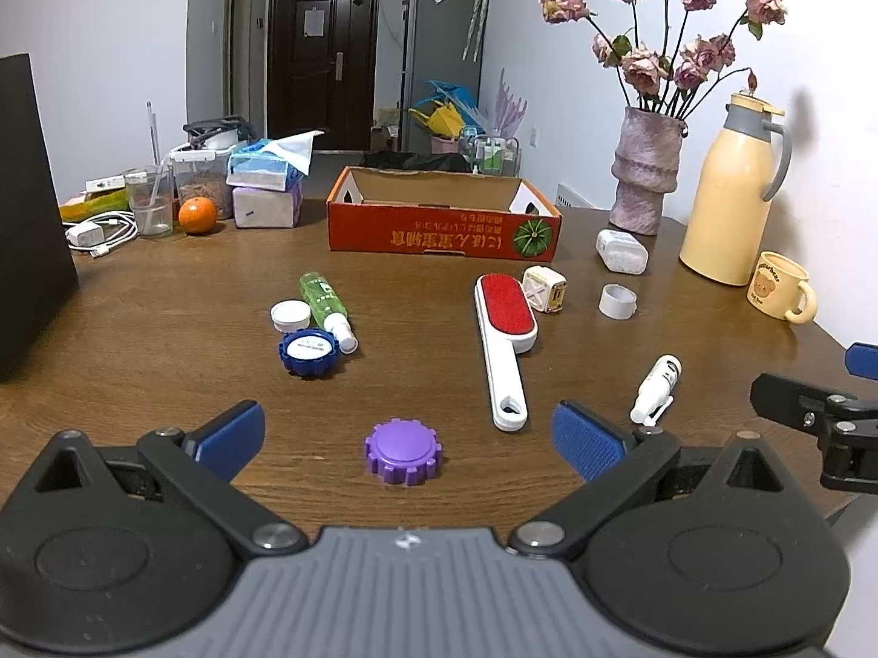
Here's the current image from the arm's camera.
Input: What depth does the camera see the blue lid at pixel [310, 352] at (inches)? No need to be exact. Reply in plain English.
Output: The blue lid at pixel [310, 352] appears at a camera distance of 15 in.
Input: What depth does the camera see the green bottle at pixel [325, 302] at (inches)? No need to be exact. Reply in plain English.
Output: The green bottle at pixel [325, 302] appears at a camera distance of 17 in.
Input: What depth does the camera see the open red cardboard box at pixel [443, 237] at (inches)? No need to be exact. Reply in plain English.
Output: The open red cardboard box at pixel [443, 237] appears at a camera distance of 24 in.
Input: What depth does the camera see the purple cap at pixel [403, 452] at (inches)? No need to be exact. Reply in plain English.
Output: The purple cap at pixel [403, 452] appears at a camera distance of 11 in.
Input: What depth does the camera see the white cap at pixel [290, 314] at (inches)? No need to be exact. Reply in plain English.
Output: The white cap at pixel [290, 314] appears at a camera distance of 17 in.
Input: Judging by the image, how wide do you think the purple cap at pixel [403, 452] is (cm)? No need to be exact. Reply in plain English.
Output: From the image, the width of the purple cap at pixel [403, 452] is estimated at 5 cm.
